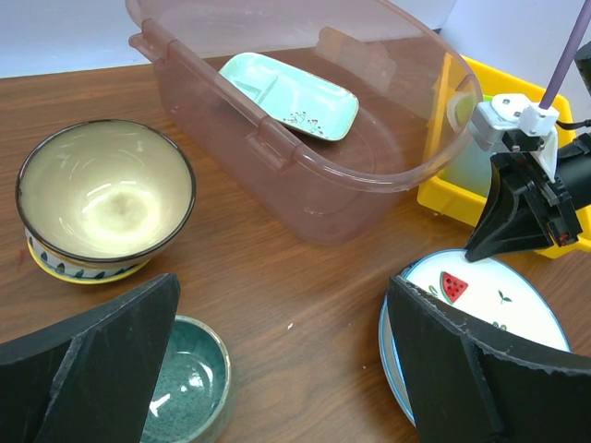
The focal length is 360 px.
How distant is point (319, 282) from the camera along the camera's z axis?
419mm

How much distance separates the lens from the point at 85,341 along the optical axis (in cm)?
8.3

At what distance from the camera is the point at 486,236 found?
36.7 cm

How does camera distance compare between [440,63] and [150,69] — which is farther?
[150,69]

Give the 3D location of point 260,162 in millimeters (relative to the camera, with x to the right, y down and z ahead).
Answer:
(-42, -64, 376)

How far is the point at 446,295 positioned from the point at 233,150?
0.926 ft

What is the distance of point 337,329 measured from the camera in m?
0.393

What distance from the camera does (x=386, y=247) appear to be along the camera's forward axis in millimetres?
467

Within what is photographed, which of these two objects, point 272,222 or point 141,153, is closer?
point 141,153

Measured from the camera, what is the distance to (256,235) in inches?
17.17

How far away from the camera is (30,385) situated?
0.066m

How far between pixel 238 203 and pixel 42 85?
1.088ft

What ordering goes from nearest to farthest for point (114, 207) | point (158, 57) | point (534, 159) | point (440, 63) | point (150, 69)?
point (534, 159)
point (114, 207)
point (158, 57)
point (440, 63)
point (150, 69)

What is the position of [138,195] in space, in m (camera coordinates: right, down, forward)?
(-0.152, -0.027, 0.334)

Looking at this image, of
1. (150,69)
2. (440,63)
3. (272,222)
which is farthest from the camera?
(150,69)

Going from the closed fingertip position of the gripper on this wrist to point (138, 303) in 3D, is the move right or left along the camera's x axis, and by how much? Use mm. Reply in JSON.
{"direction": "left", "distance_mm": 42}

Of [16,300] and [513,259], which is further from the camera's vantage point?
[513,259]

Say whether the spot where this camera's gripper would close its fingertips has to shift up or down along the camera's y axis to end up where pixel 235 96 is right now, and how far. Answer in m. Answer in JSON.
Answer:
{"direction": "up", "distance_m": 0.142}

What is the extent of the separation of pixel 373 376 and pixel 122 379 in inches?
12.63

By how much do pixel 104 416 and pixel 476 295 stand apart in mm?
385

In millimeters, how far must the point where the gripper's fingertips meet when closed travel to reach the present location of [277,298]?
257

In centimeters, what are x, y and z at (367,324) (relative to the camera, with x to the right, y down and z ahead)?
(7.4, 11.2, 40.3)

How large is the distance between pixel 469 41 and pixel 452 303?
741 millimetres

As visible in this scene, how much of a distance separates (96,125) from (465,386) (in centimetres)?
32.7

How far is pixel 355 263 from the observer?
17.50 inches

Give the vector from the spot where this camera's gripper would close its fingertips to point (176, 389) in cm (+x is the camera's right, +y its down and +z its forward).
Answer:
(-10.2, 12.2, 16.7)

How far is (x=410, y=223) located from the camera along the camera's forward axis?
499 mm
